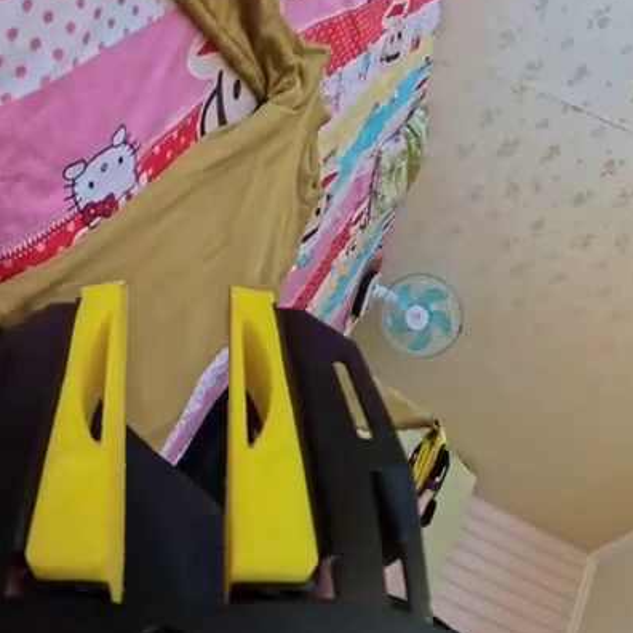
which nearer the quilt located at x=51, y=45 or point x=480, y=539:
the quilt located at x=51, y=45
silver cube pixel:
no silver cube visible
